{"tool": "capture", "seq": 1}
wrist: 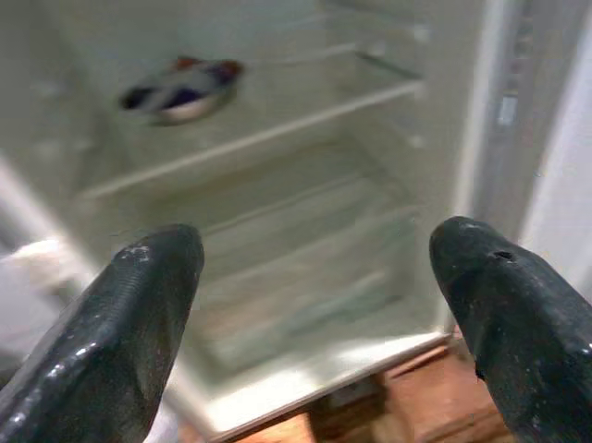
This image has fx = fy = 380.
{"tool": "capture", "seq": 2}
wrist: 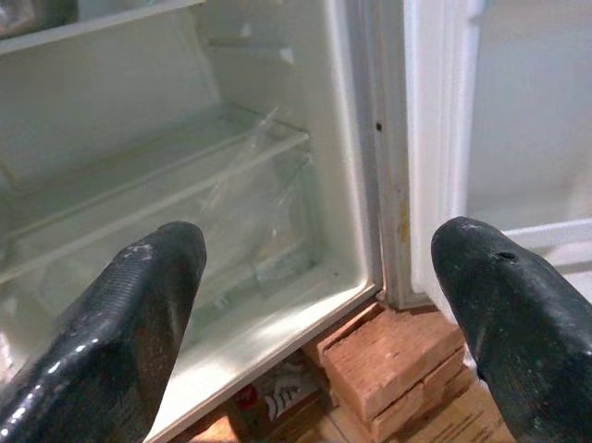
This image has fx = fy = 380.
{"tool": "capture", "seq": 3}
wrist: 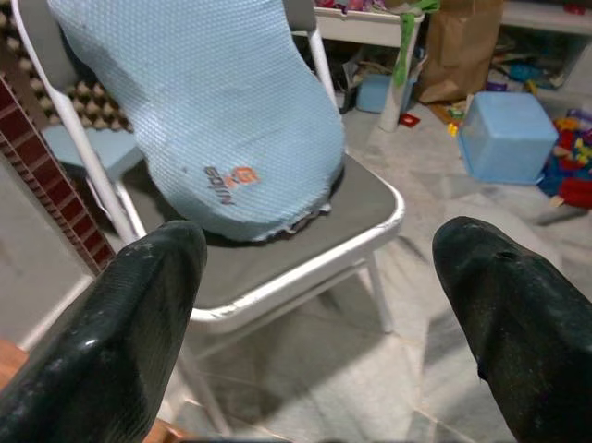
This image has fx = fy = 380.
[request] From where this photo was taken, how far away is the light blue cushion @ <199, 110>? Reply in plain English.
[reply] Looking through the camera, the light blue cushion @ <199, 110> is about 20.5 inches away.
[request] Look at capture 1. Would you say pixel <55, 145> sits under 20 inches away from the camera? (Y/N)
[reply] Y.
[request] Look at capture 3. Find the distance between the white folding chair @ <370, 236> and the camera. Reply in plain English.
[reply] The range from the camera to the white folding chair @ <370, 236> is 22.1 inches.
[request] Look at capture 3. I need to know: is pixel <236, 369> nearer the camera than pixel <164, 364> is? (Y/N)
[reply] N.
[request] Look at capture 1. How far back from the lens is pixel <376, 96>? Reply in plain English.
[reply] The camera is separated from pixel <376, 96> by 16.6 inches.
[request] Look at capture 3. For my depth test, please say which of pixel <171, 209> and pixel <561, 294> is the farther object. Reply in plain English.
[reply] Comparing pixel <561, 294> and pixel <171, 209>, the more distant object is pixel <171, 209>.
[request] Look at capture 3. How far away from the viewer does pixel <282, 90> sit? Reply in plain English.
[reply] The camera is separated from pixel <282, 90> by 22.4 inches.
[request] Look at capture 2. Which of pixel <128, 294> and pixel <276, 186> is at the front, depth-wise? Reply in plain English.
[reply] Of pixel <128, 294> and pixel <276, 186>, the camera is closer to pixel <128, 294>.
